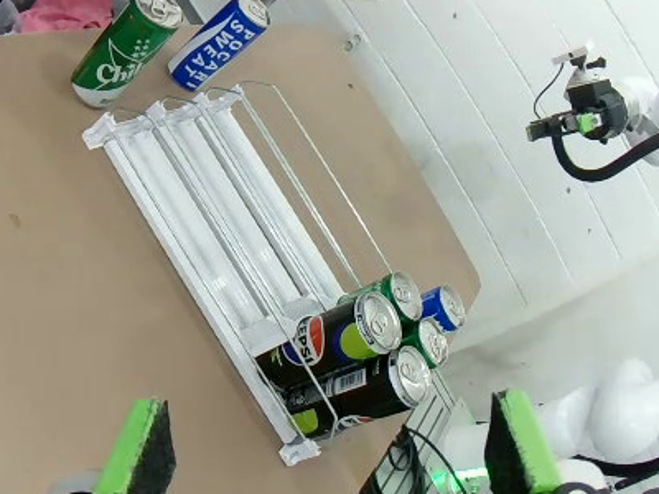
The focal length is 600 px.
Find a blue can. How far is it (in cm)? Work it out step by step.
Position in the image: (239, 22)
Edges: (203, 26), (234, 57)
Apparent size = √((234 - 203)² + (57 - 26)²) = 44 px
Actual size ≈ 4.9 cm
Depth = focal length × actual size / apparent size = 600 × 4.9 / 44 = 66.8 cm
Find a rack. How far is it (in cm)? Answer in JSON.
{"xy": [206, 173], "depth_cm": 64.6}
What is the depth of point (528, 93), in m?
1.606
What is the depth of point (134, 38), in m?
0.508
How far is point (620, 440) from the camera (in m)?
0.735
